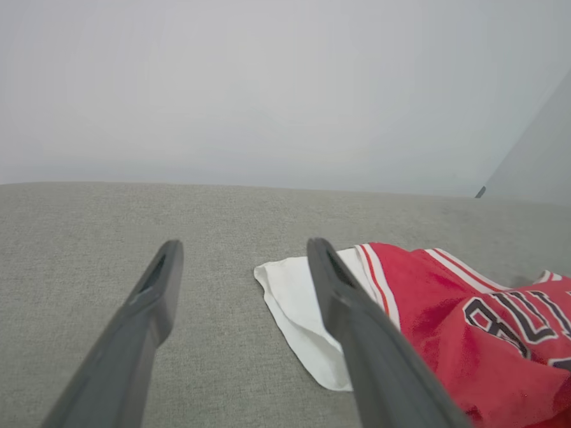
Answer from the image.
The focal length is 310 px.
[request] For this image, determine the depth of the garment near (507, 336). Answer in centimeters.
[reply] Depth: 25.2 centimeters.
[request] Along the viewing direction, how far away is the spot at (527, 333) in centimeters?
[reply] 25.2 centimeters.
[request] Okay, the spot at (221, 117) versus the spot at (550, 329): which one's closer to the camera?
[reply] The spot at (550, 329) is closest.
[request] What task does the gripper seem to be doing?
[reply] Probably handling or folding clothing
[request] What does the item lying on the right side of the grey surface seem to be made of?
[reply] It seems to be made of soft fabric.
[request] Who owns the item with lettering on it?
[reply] The photo can't show who owns it, so I can't tell.
